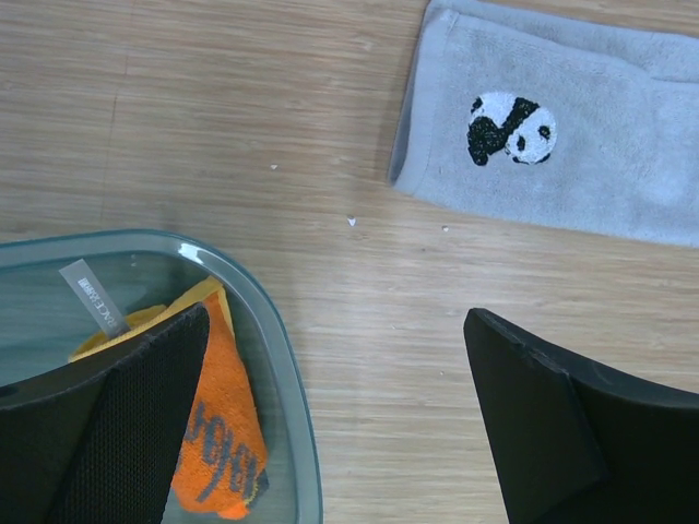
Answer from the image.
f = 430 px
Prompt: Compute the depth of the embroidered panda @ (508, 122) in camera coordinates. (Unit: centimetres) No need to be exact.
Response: 29 centimetres

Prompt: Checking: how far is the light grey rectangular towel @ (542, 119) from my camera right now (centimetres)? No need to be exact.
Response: 29 centimetres

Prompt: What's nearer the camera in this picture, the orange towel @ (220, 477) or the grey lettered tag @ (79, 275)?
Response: the grey lettered tag

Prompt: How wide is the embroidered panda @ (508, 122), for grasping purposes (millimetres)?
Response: 43 millimetres

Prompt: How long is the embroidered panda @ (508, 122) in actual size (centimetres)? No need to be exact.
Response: 6 centimetres

